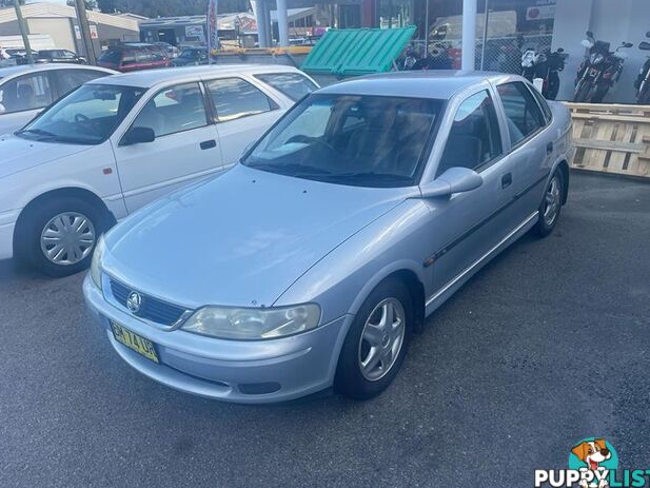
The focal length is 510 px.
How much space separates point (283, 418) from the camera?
8.66 feet

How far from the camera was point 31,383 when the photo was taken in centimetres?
305

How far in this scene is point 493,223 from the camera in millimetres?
3587

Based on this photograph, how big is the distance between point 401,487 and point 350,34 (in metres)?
8.67

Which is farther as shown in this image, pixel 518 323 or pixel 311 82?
pixel 311 82

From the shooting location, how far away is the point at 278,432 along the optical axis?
2556 millimetres

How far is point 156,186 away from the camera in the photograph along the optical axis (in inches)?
186

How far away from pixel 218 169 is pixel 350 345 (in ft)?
10.4

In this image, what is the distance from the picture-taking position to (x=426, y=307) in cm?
299

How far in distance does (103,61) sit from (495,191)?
22401 millimetres

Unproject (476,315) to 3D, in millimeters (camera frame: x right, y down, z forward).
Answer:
(1045, 493, 3510)

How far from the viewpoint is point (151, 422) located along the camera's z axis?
2667 mm

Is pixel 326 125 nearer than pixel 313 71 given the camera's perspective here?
Yes

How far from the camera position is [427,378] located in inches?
114

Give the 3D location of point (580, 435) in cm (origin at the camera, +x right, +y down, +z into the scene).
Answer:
(123, 92, 245)

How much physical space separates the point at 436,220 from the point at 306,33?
1413 inches

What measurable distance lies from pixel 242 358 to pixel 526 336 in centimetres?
195

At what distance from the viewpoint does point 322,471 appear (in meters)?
2.32

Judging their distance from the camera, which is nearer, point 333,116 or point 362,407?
point 362,407

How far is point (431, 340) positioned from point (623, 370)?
3.56 ft

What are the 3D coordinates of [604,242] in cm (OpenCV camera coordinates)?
(252, -1, 459)

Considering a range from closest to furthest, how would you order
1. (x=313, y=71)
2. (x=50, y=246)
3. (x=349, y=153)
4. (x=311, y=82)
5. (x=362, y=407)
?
(x=362, y=407)
(x=349, y=153)
(x=50, y=246)
(x=311, y=82)
(x=313, y=71)

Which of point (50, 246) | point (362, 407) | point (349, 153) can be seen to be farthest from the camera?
point (50, 246)
